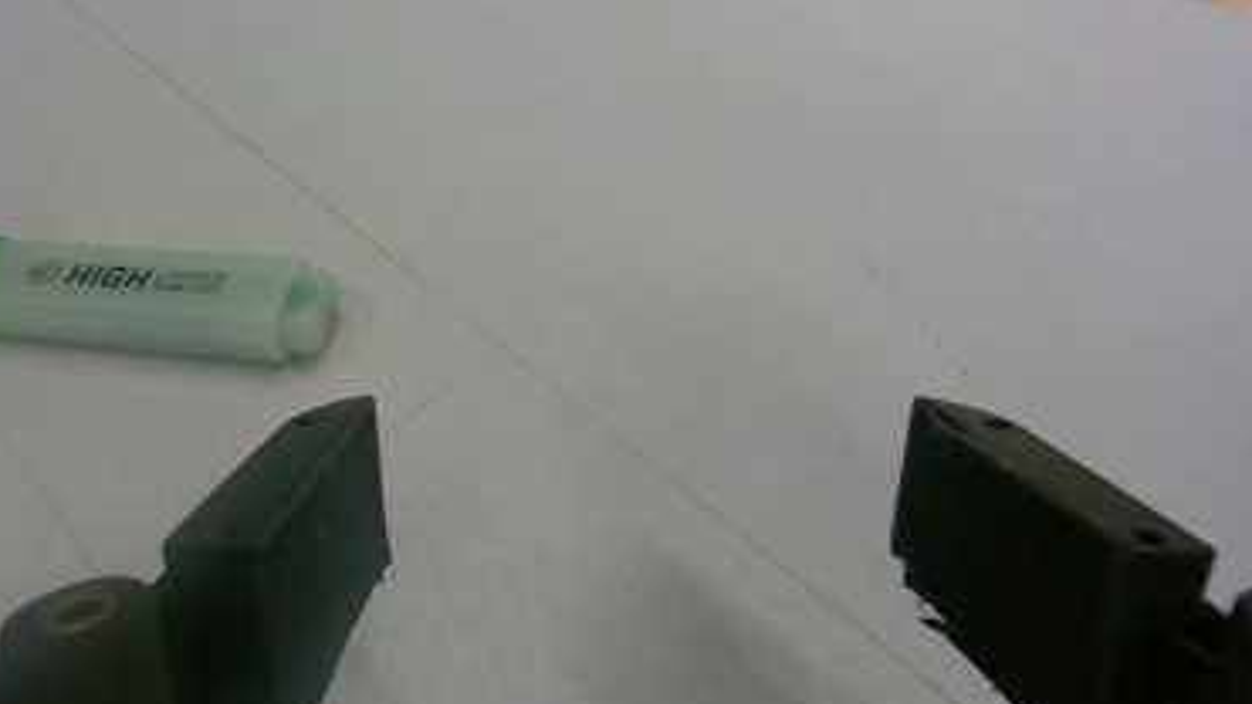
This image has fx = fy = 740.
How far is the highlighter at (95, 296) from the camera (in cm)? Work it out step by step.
True size ≈ 2.3 cm
Edge pixels: (92, 345), (100, 247)
Size in the image = sqrt((100 - 92)^2 + (345 - 247)^2) = 98 px
Distance = focal length * true size / size in the image = 740 * 2.3 / 98 = 17.4 cm
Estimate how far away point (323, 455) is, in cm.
8.0
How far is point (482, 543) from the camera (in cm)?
14.3
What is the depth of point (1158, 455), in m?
0.160
